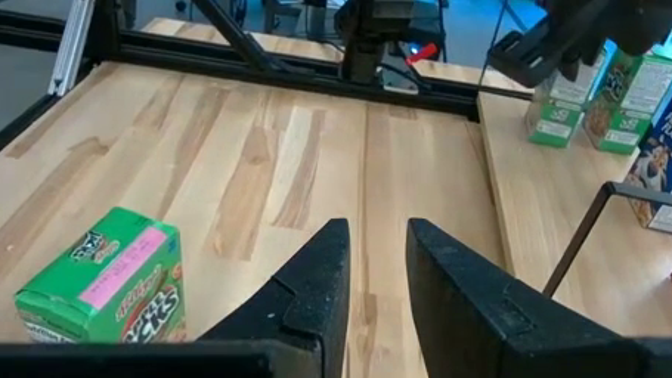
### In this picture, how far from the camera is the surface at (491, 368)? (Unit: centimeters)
6.5 centimeters

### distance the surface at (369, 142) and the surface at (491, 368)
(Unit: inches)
21.4 inches

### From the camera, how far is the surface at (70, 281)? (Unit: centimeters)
23.2 centimeters

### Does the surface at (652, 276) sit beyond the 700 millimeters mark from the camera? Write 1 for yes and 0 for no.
0

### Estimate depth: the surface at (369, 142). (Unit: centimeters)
60.2 centimeters

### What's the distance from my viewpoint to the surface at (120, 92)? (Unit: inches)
24.1 inches

